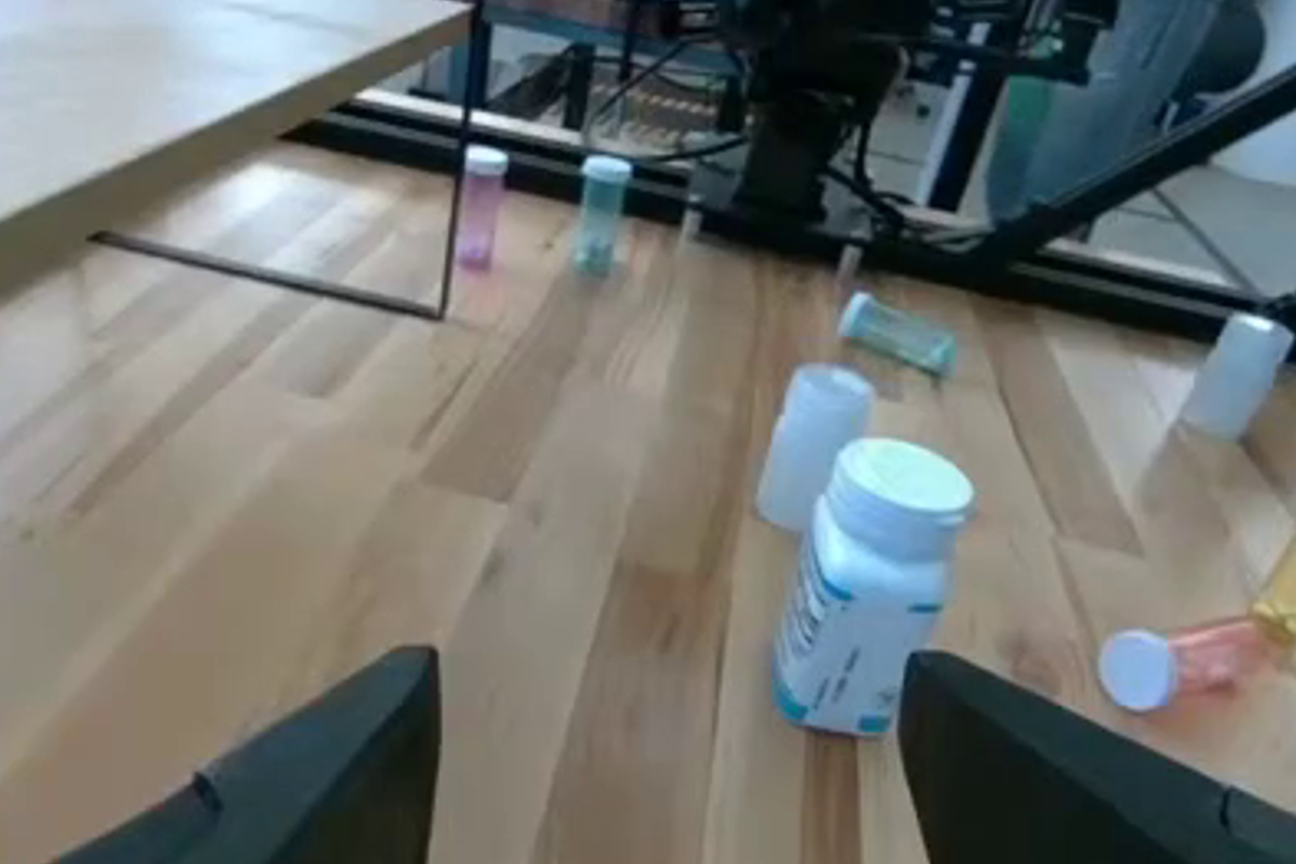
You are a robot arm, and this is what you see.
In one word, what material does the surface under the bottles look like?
Wood
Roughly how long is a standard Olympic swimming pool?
50 metres
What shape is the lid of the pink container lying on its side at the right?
Round, like a disc
what length is the white labelled jar seen at (868, 588)
[inches]
3.6
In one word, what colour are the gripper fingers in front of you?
Black
What gripper opening do I need for the white labelled jar seen at (868, 588)? [inches]
1.7
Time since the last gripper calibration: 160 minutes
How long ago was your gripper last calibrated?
160 minutes ago
